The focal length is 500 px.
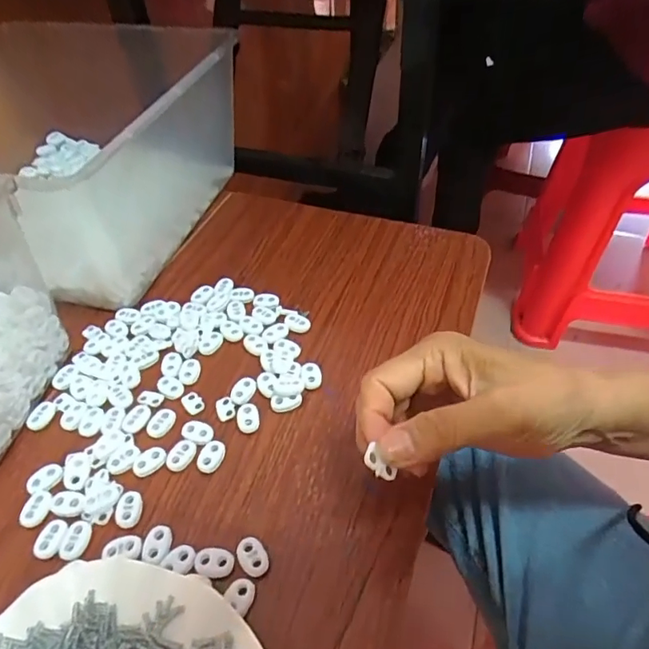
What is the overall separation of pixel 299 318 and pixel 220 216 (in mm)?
164

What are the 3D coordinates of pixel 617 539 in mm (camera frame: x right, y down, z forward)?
(222, 163, 382)

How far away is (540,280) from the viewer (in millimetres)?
1009

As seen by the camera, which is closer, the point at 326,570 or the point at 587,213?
the point at 326,570

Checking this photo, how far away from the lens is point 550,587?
37.9 cm

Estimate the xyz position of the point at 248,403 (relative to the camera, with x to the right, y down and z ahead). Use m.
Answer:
(-0.055, 0.057, 0.363)

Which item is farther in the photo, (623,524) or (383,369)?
(623,524)

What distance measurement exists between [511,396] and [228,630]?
0.595ft

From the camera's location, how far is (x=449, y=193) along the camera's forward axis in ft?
3.844

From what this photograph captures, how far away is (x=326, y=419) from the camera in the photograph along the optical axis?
360 millimetres

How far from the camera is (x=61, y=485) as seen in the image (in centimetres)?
32.7

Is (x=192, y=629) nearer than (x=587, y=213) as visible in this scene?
Yes

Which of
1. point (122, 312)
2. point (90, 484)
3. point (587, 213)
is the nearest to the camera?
point (90, 484)

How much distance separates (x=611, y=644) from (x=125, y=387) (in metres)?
0.391

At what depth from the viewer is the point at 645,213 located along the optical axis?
1.205m

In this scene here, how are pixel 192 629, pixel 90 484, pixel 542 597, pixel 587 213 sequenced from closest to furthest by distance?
pixel 192 629
pixel 90 484
pixel 542 597
pixel 587 213

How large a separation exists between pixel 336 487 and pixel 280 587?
2.69 inches

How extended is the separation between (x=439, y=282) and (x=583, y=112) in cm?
73.2

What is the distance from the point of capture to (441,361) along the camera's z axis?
0.260 meters

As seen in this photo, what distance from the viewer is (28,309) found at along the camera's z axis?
1.202 ft

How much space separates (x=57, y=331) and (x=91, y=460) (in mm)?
109

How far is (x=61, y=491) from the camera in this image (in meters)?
0.325

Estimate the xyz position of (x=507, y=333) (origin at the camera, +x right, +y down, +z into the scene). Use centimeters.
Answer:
(39.4, 2.0, 108.8)
